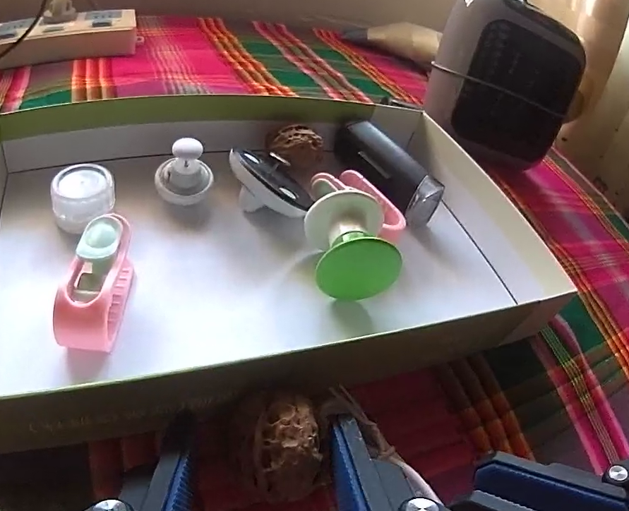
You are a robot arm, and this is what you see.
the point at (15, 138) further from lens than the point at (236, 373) Yes.
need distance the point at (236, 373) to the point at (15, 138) About 15.6 cm.
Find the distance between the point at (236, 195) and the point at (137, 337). About 8.8 cm.
